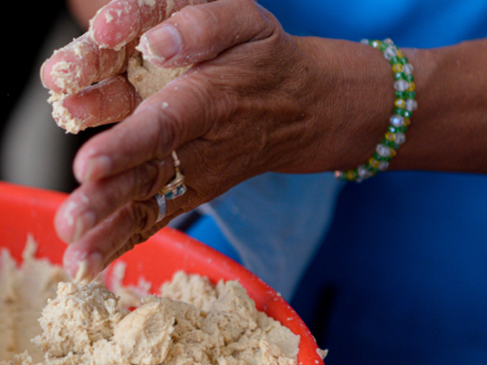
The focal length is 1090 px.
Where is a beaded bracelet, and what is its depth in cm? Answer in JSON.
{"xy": [396, 117], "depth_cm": 51.4}
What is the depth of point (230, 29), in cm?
45.0
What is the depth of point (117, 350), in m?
0.453
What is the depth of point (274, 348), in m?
0.467
